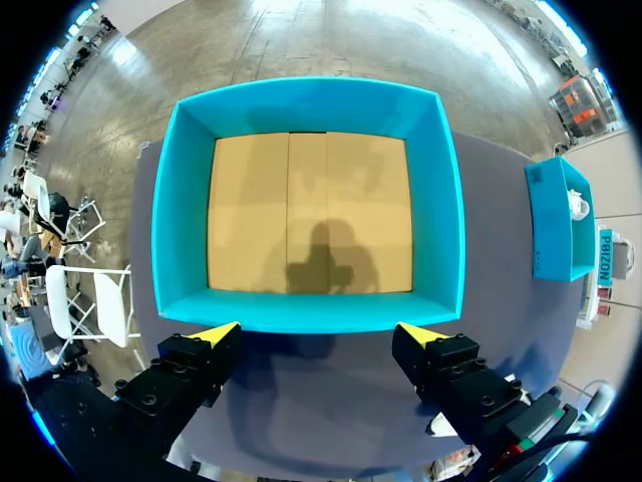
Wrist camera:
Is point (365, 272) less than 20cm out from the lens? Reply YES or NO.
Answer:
NO.
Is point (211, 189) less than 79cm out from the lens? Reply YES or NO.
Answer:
YES.
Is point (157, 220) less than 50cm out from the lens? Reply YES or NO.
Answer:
YES.
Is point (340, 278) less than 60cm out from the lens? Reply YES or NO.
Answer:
YES.
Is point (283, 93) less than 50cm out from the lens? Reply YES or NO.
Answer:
YES.
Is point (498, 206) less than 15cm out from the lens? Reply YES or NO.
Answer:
NO.
